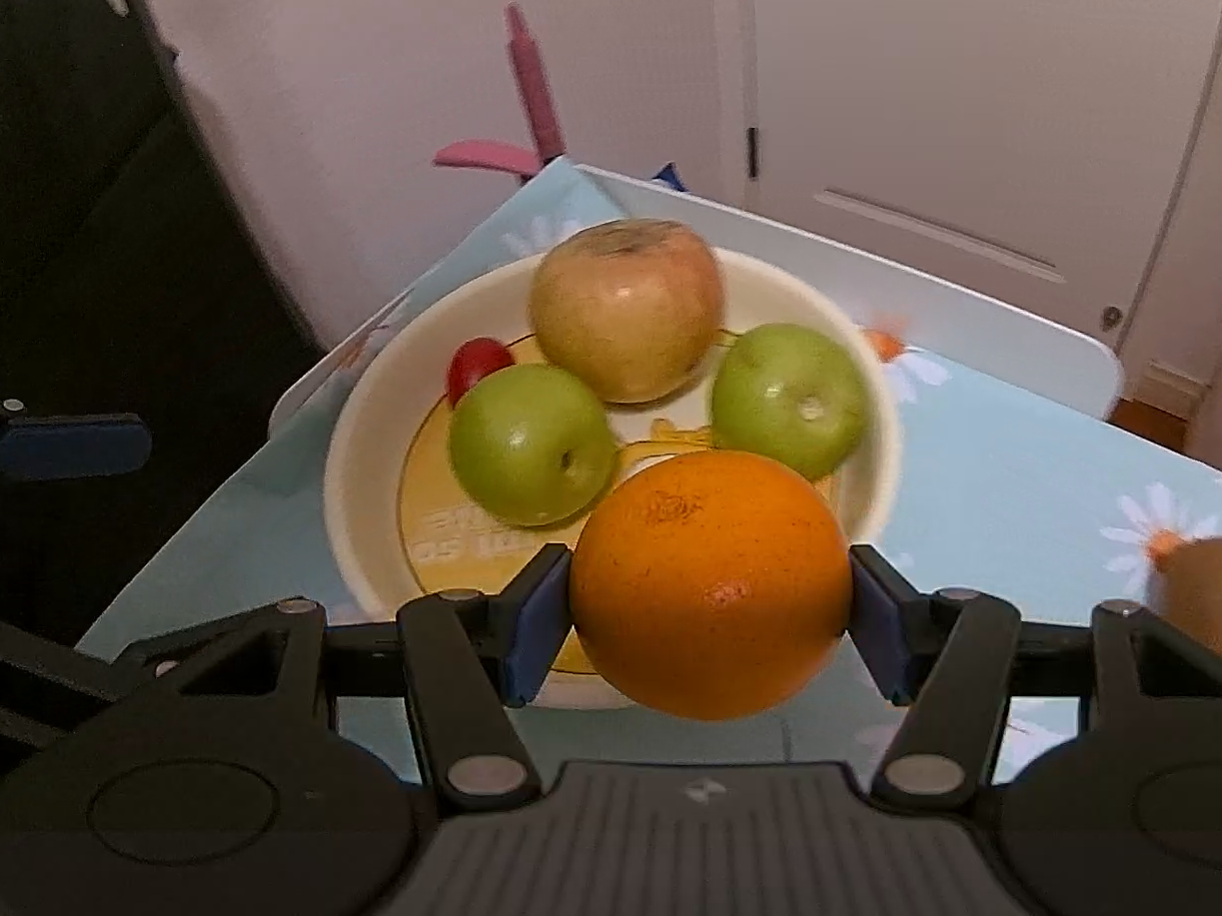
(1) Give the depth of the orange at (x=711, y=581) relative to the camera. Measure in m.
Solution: Looks like 0.115 m.
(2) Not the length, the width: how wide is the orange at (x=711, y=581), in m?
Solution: I'd say 0.048 m.
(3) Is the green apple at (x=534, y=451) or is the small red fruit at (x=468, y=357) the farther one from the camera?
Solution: The small red fruit, I'd say.
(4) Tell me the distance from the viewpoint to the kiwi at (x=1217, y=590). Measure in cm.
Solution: 18.9 cm, roughly.
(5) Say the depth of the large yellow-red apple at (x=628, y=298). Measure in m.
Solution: About 0.250 m from the camera.
